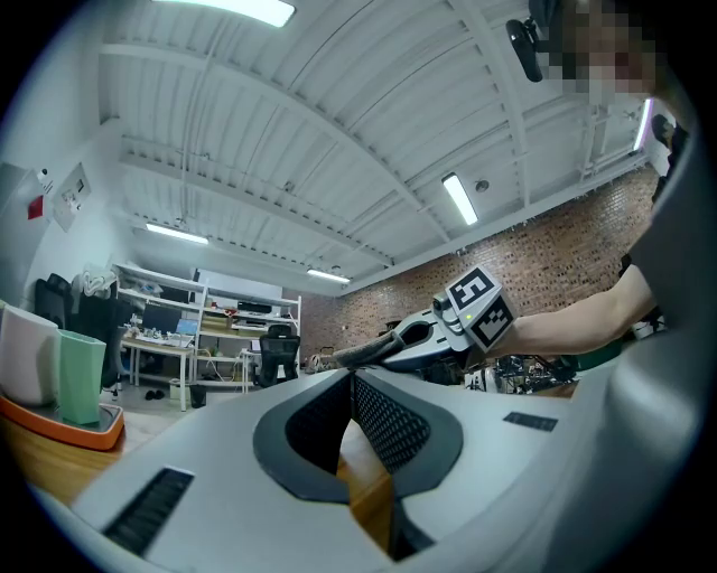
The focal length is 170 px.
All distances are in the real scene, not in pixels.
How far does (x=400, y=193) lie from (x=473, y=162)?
4.161ft

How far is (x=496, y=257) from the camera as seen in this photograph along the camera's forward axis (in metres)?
2.921

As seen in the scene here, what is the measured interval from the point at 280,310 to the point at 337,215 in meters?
2.651

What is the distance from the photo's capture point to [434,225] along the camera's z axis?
322.5 cm

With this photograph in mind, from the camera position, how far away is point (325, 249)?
4.131 metres

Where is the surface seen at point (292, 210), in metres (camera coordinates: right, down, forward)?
(-1.175, -1.364, 2.864)

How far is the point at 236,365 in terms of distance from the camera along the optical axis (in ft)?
8.590

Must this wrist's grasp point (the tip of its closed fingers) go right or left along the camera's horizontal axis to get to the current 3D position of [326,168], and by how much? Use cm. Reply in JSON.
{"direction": "left", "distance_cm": 43.7}

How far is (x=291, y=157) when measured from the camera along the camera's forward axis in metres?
1.875

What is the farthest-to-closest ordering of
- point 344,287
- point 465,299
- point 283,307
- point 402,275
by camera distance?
1. point 344,287
2. point 402,275
3. point 283,307
4. point 465,299

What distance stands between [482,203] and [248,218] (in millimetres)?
4630

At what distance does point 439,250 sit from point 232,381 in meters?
5.249

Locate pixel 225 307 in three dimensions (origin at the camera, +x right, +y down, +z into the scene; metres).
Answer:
(-2.724, 0.469, 2.992)

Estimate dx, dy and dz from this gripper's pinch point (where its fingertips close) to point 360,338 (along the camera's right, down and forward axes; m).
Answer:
(0.094, 1.577, 4.857)

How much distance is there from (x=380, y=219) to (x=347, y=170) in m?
1.271

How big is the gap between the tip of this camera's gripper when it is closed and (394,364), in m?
0.121

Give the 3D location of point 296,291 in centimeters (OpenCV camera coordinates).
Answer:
(-205.4, 23.1, 555.3)

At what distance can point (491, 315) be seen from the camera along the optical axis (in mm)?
155

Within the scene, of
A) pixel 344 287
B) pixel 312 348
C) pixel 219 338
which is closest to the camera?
pixel 219 338

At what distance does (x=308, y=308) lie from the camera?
5.705m

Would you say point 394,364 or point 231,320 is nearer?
point 394,364

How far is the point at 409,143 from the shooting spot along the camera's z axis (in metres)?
1.794

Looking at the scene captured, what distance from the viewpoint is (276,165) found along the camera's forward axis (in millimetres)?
1946

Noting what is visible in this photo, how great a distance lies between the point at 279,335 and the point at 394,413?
2266 mm

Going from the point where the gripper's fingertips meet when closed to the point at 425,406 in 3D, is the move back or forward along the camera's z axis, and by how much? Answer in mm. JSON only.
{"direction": "back", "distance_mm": 52}

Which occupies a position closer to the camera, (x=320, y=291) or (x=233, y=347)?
(x=233, y=347)

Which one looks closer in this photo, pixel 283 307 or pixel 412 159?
pixel 412 159
